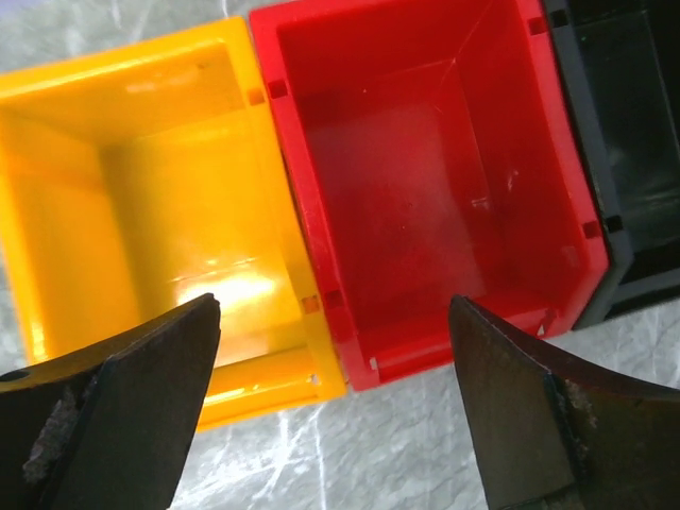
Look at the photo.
Give an estimate of the distance between the spot at column 529, row 277 and the spot at column 562, row 409.
A: 90 millimeters
B: 337 millimeters
C: 174 millimeters
D: 47 millimeters
Answer: C
I'd like the distance from the camera to the spot at column 282, row 158.
A: 386 millimeters
B: 1850 millimeters
C: 845 millimeters
D: 176 millimeters
Answer: D
If you stretched a string from the spot at column 282, row 158 straight to the spot at column 236, row 425, how long would it be?
A: 79 millimeters
B: 165 millimeters
Answer: B
